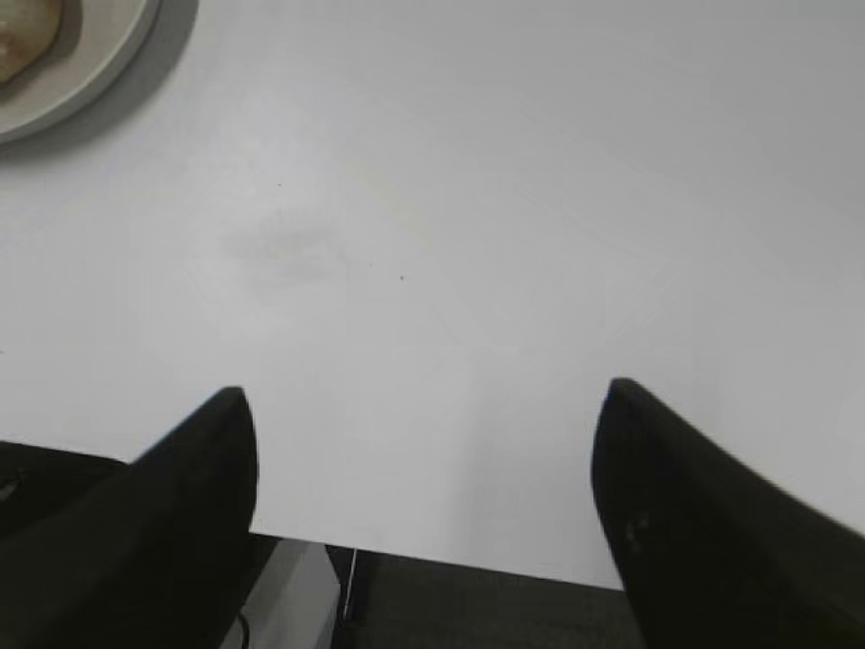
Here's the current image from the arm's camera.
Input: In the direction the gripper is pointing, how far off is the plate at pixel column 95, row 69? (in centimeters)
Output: 22 centimeters
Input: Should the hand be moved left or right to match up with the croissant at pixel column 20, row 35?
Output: Left
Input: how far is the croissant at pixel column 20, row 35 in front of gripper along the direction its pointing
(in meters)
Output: 0.24 meters
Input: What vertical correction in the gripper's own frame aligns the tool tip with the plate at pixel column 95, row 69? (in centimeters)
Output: Up 4 centimeters
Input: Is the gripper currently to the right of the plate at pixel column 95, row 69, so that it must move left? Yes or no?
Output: Yes
